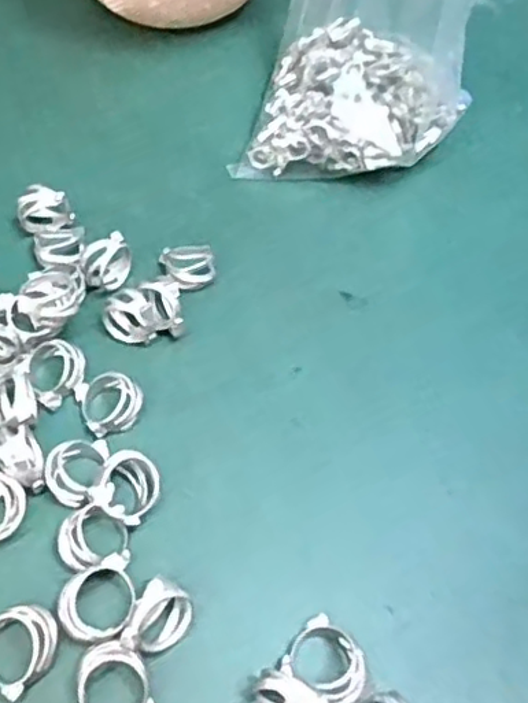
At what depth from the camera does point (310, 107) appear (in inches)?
14.14

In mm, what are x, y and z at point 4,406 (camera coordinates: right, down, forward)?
(-100, 21, 291)

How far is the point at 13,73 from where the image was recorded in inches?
15.06

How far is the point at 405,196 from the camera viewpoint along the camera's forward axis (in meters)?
0.376

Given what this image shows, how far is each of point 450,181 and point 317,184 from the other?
6.8cm

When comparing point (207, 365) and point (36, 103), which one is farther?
point (36, 103)

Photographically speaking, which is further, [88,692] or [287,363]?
[287,363]

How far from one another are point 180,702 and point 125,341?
133mm

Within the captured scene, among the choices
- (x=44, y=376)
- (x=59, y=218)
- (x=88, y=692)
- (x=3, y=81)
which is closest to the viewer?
(x=88, y=692)

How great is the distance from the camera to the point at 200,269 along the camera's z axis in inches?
12.99

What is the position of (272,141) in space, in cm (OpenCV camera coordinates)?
(0.4, -10.1, 36.2)

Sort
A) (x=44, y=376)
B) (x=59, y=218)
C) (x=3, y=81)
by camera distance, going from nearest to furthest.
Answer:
(x=44, y=376) → (x=59, y=218) → (x=3, y=81)

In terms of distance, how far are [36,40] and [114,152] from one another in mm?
94

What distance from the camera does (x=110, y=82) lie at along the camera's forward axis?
0.387 meters

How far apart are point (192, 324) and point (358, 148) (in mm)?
117

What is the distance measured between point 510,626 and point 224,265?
17.7 centimetres

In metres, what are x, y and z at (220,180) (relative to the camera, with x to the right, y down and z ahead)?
(-0.021, -0.084, 0.366)

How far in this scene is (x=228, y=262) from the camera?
0.342m

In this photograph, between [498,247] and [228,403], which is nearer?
[228,403]

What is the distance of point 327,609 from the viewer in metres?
0.275

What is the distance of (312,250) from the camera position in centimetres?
35.1

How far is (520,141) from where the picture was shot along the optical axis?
39.8 cm

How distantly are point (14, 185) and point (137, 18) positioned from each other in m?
0.127
